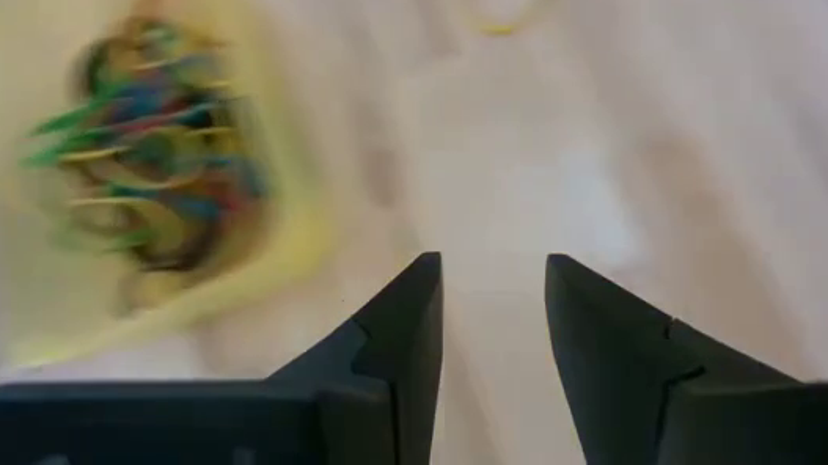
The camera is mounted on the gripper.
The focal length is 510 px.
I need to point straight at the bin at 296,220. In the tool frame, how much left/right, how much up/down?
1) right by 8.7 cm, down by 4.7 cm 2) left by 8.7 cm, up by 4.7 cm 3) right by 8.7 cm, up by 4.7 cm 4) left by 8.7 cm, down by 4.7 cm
4) left by 8.7 cm, down by 4.7 cm
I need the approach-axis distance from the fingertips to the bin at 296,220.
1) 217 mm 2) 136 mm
2) 136 mm
